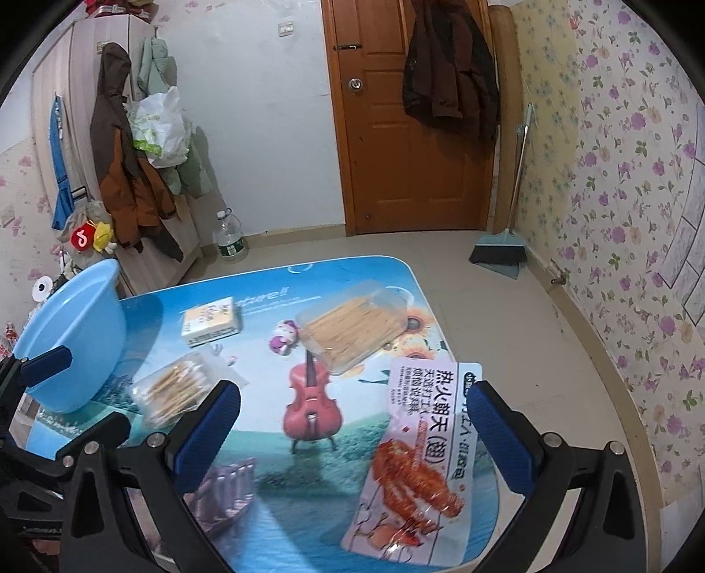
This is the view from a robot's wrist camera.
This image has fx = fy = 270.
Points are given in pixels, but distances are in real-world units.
distance between the point at (233, 271) and the point at (371, 105): 120.9 centimeters
est. distance the point at (350, 264) to the point at (554, 214): 117.3 centimeters
the point at (371, 105) rearward offset from the point at (414, 451): 96.8 centimeters
range delta the point at (554, 214) minus the point at (392, 408): 76.9 centimeters
proximity winner the point at (350, 264) vs the point at (444, 143): the point at (350, 264)
distance camera to the point at (233, 271): 146.9 centimeters
